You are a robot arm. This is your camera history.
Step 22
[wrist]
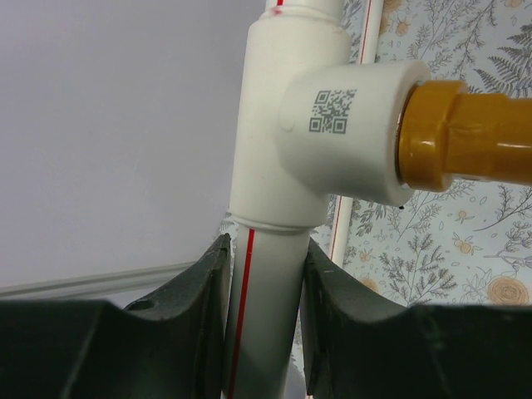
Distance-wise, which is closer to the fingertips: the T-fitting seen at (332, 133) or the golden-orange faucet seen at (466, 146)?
The T-fitting.
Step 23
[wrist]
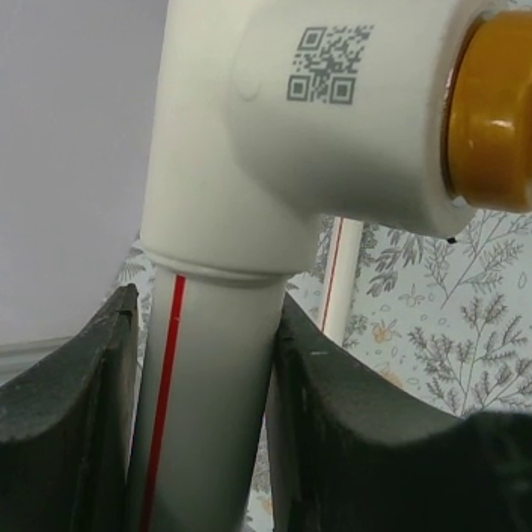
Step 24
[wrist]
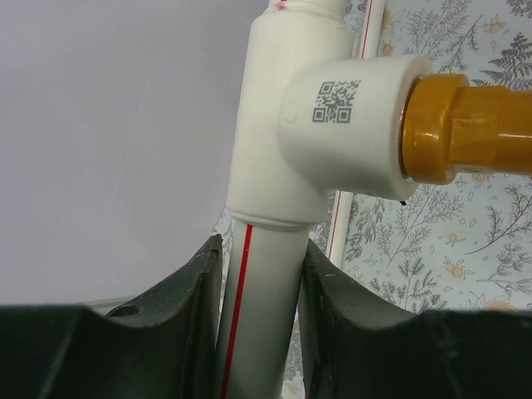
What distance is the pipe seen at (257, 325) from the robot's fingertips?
4 centimetres.
